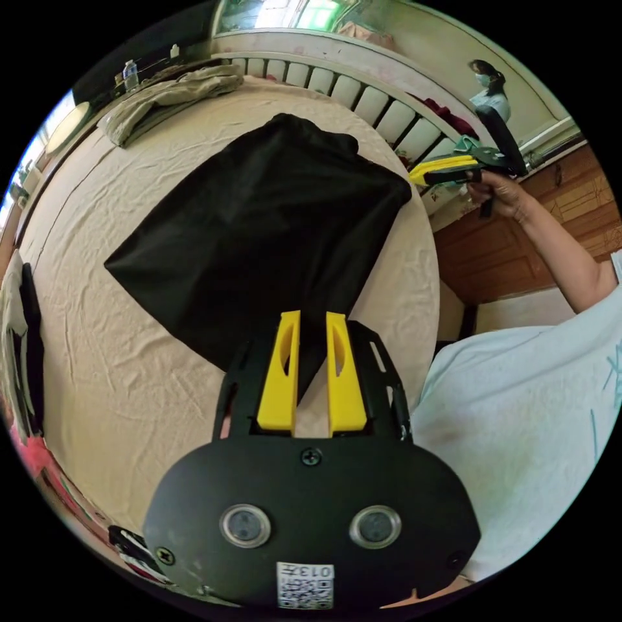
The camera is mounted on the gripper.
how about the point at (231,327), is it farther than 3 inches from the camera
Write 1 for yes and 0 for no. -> 1
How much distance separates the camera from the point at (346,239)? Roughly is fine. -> 0.21 meters
